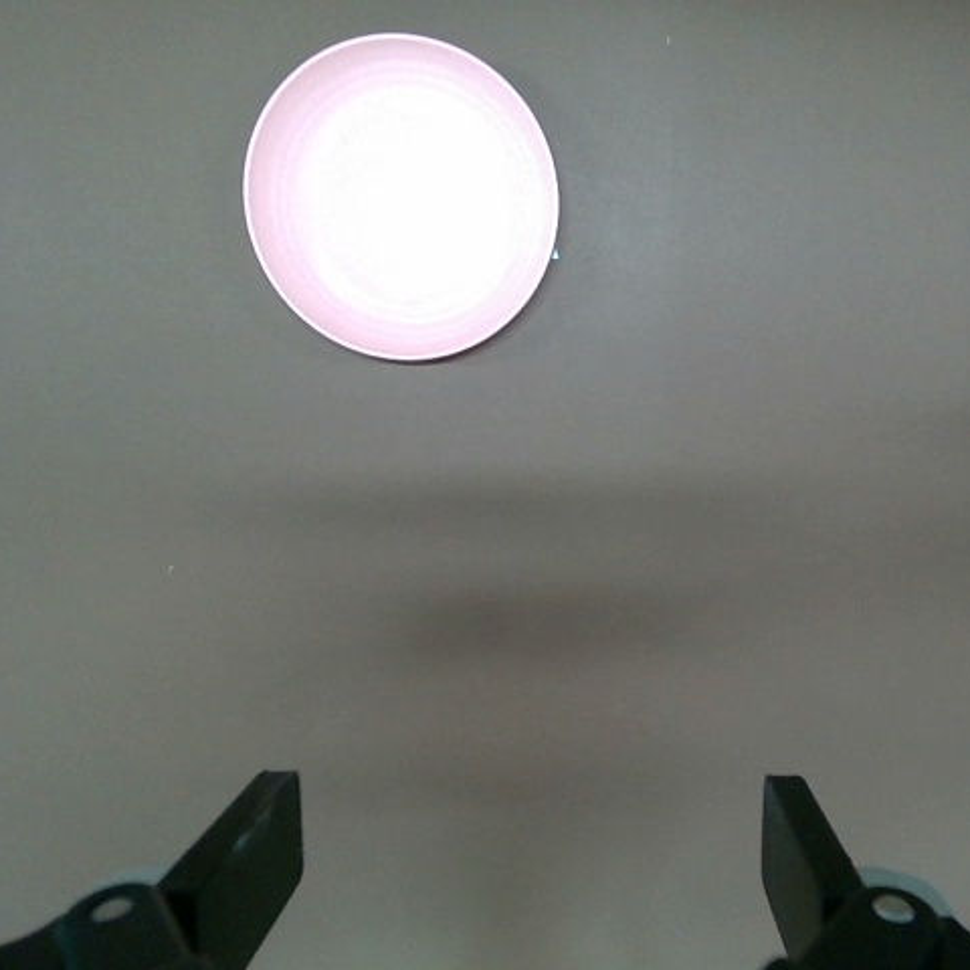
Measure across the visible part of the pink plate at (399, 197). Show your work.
Real size ≈ 19.9 cm
Opposite edges: (243, 198), (558, 198)
Apparent size = 558 − 243 = 315 px
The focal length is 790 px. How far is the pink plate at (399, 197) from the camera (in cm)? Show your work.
Depth = focal length × real size ÷ apparent size = 790 × 19.9 ÷ 315 = 49.9 cm
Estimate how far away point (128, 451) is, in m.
0.537
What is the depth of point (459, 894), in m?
0.619
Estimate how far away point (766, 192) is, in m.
0.527
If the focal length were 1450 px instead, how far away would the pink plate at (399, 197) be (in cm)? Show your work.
Depth = focal length × real size ÷ apparent size = 1450 × 19.9 ÷ 315 = 91.6 cm
